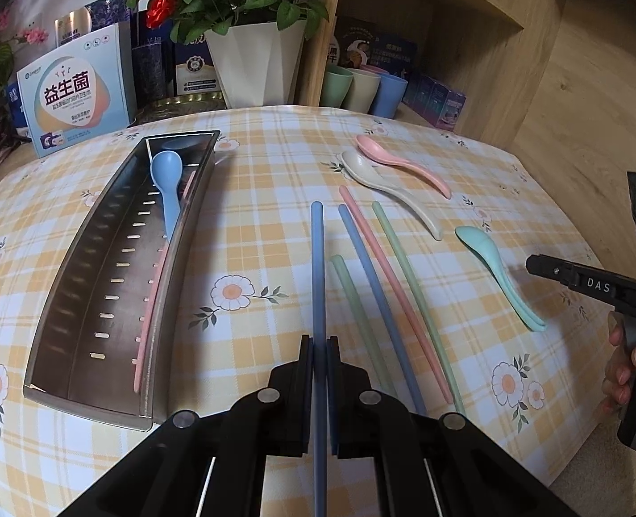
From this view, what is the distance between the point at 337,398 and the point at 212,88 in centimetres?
71.9

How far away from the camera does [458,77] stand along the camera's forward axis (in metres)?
0.54

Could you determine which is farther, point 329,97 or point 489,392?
point 329,97

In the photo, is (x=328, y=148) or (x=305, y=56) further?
(x=305, y=56)

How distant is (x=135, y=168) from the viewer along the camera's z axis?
0.763 ft

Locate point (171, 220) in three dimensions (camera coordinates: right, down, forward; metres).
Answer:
(-0.118, -0.032, 0.199)

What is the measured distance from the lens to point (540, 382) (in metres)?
0.17

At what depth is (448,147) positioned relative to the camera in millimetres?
457

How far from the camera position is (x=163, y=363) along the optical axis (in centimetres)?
12.5

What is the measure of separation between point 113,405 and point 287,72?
486mm

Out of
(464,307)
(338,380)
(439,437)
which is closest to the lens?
(439,437)

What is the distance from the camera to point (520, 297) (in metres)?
0.22

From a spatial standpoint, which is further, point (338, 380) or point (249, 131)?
point (249, 131)

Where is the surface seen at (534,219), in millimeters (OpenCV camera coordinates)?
(363, -71, 352)

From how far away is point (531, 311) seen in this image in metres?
0.20

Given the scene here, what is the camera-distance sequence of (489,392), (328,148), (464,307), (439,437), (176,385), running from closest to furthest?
(439,437)
(176,385)
(489,392)
(464,307)
(328,148)

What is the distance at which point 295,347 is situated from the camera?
0.17m

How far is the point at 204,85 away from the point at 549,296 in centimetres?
79.0

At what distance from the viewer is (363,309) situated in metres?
0.19

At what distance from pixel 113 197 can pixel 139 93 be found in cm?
47.5

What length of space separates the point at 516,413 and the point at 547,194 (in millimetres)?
564

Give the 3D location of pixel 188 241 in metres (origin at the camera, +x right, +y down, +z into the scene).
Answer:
(-0.099, -0.014, 0.195)

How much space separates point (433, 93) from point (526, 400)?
2.279 ft
